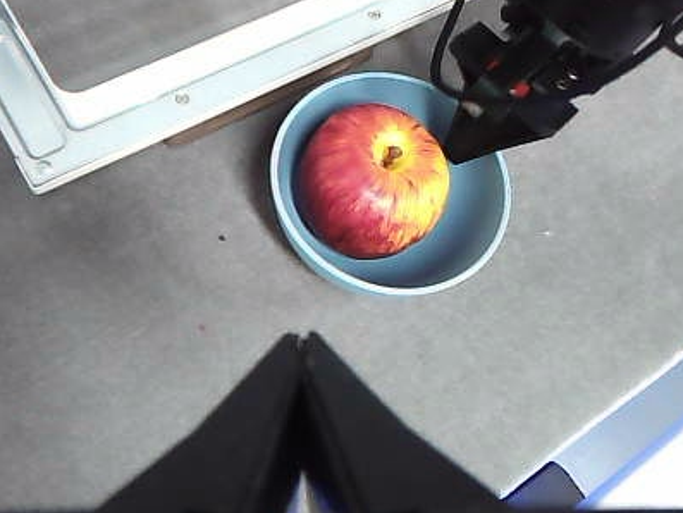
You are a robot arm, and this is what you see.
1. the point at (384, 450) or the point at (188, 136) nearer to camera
The point at (384, 450) is in front.
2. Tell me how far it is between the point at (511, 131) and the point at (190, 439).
30.5 centimeters
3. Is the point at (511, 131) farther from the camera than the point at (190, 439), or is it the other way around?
The point at (511, 131).
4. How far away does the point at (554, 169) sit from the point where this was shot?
It's 46.8 centimeters away.
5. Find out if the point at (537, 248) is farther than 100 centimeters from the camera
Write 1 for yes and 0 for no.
0
